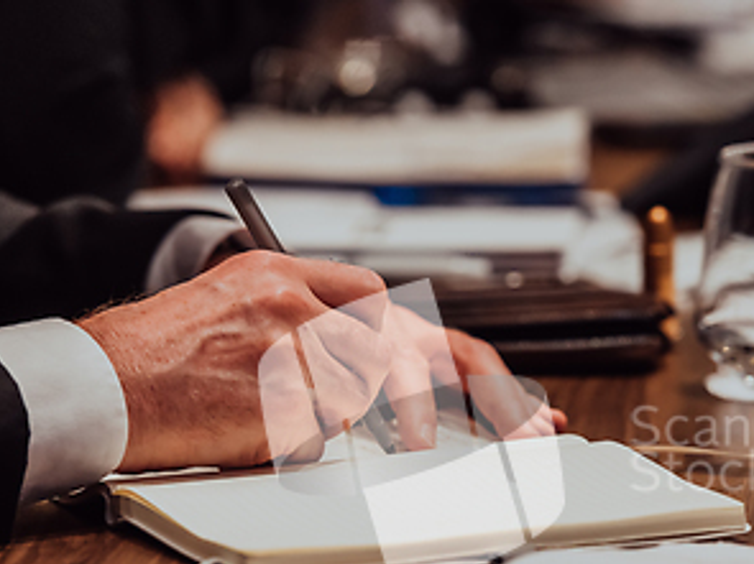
Along the viewing direction, how far away is the white shirt cuff seen at 62,404? [centimetres]
78.1 cm
Which has the lower depth value, the second open notebook seen at 417,509 or the brown leather wallet?
The second open notebook
